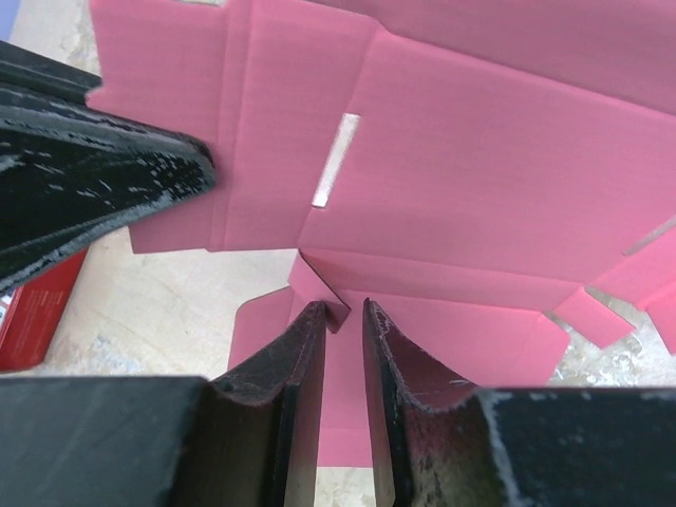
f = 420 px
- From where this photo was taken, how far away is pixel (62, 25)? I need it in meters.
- 0.415 meters.
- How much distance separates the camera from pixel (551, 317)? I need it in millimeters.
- 189 millimeters.
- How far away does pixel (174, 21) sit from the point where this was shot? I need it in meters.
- 0.072 meters.
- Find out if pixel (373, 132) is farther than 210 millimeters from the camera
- No.
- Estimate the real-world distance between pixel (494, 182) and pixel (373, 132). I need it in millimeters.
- 41 millimeters.
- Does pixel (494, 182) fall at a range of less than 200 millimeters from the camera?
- Yes.
